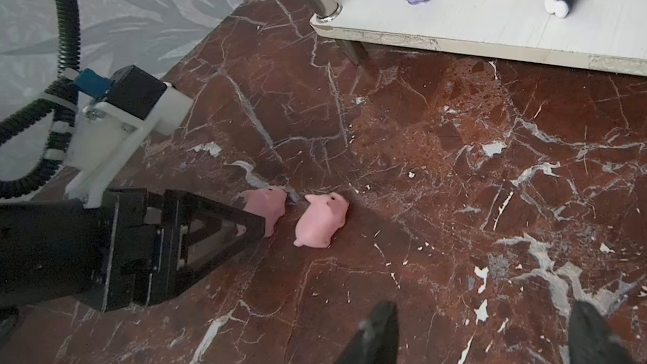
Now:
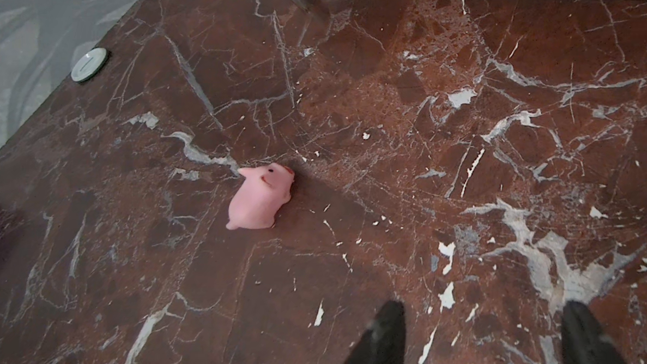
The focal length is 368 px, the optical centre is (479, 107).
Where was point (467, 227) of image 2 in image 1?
[498, 255]
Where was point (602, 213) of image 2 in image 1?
[609, 249]
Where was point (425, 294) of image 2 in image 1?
[463, 309]
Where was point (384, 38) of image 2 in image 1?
[426, 93]
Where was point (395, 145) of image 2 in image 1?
[437, 184]
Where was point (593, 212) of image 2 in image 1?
[603, 247]
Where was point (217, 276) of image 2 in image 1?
[277, 288]
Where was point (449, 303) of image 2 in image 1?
[484, 317]
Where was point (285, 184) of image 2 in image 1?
[343, 211]
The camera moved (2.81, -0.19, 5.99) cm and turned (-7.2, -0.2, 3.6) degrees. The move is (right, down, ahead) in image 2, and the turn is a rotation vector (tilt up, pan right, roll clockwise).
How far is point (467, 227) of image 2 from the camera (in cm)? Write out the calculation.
Same point in image 1: (498, 255)
Lens distortion: small, but non-square pixels can throw off triangulation
Estimated depth ~ 22.3 cm
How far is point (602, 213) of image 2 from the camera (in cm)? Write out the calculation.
Same point in image 1: (609, 249)
Lens distortion: small, but non-square pixels can throw off triangulation
Estimated depth ~ 20.5 cm
